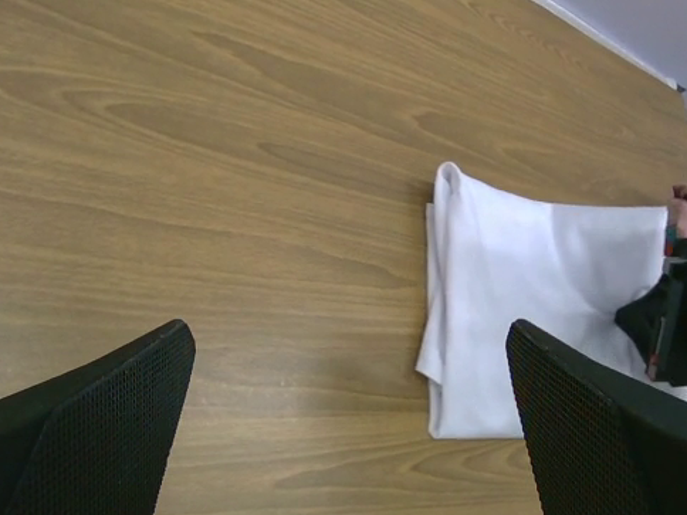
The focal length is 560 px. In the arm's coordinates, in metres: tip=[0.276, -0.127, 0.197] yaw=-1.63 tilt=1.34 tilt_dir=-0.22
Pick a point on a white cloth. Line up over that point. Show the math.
White cloth: pixel (559, 266)
Spot straight below the gripper: (160, 418)
Gap right in the picture ~ 0.305 m
Gap up in the picture ~ 0.149 m
Picture right, in the arm's axes = (cos(yaw), sin(yaw)) = (cos(-1.63), sin(-1.63)) = (-0.059, -0.998)
Picture up, in the arm's axes = (-sin(yaw), cos(yaw)) = (0.998, -0.059)
Move = gap right * picture right + gap up * picture up = 0.305 * (-0.059, -0.998) + 0.149 * (0.998, -0.059) = (0.131, -0.313) m
Target = tip + move = (0.276, -0.127) + (0.131, -0.313) = (0.407, -0.440) m
Distance to move = sqrt(0.131**2 + (-0.313)**2) = 0.339 m
Lined up already (within 0.02 m)? 0.339 >= 0.02, so no
